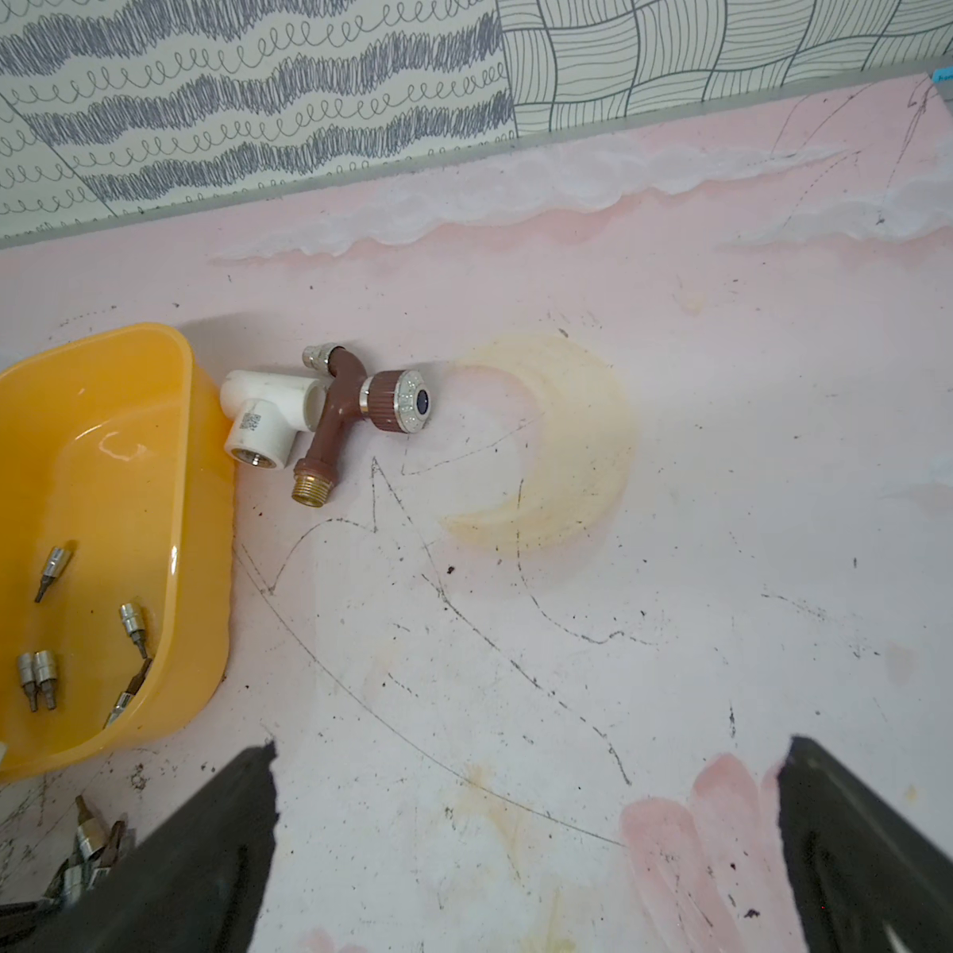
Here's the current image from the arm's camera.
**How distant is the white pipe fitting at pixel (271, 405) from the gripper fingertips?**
310 mm

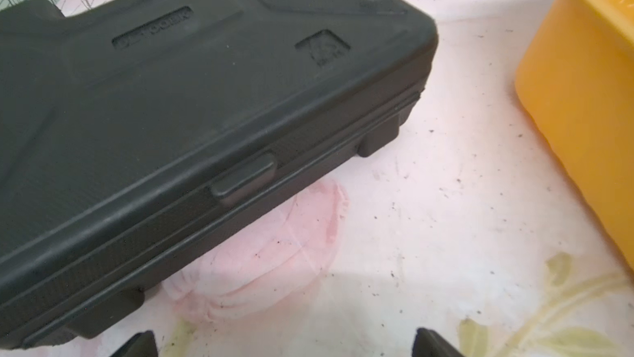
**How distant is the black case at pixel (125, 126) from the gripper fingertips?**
100 mm

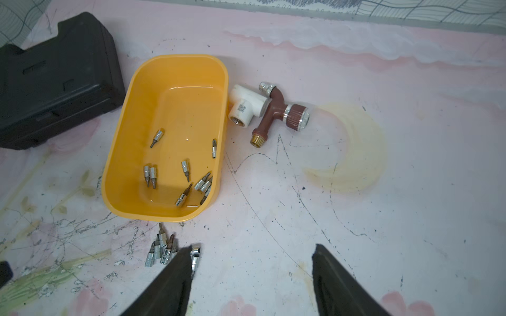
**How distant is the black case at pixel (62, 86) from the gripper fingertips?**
414 mm

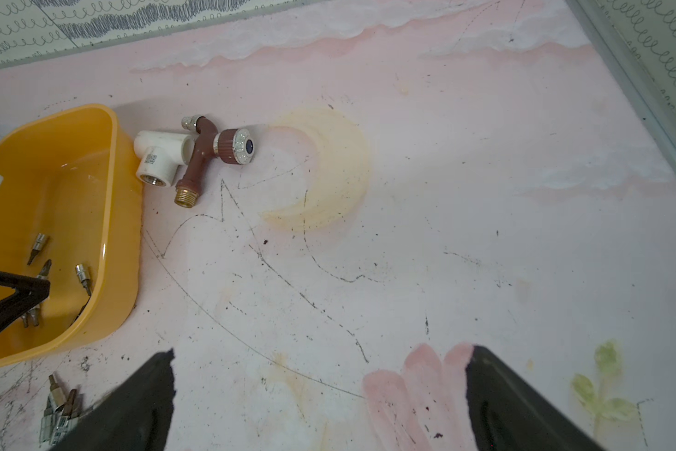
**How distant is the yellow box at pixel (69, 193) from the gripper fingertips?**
424 mm

